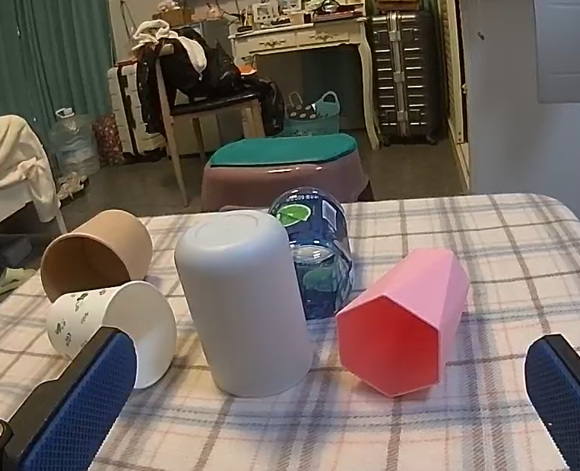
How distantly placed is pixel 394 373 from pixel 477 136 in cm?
112.9

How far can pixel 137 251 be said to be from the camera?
0.394 metres

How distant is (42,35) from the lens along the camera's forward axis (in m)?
3.228

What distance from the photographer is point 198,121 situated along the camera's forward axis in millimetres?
2403

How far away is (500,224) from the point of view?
1.401 ft

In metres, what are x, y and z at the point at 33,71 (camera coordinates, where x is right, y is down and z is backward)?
(-2.220, -1.329, -3.384)

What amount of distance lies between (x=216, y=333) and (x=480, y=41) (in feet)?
3.760

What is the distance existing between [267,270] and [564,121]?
1216 mm

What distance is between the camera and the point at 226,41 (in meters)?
2.603

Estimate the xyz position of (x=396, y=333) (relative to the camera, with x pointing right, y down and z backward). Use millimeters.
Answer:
(57, 54, -245)

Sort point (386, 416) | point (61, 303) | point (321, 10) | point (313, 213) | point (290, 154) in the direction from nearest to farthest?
point (386, 416) → point (61, 303) → point (313, 213) → point (290, 154) → point (321, 10)

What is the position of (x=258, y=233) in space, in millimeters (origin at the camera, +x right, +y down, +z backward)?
(-18, -1, -263)

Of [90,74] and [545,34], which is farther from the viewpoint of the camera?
[90,74]

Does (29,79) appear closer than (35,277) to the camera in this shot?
No

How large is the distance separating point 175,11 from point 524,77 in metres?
2.162

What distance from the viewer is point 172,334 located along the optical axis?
12.96 inches

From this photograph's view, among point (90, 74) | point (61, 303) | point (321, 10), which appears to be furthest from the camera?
point (90, 74)

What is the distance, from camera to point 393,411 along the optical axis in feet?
0.829

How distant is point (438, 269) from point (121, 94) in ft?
9.550

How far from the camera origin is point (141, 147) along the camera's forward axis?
2.929 metres

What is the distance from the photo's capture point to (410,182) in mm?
1959

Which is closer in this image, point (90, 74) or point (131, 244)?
point (131, 244)

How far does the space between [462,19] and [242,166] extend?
722 mm
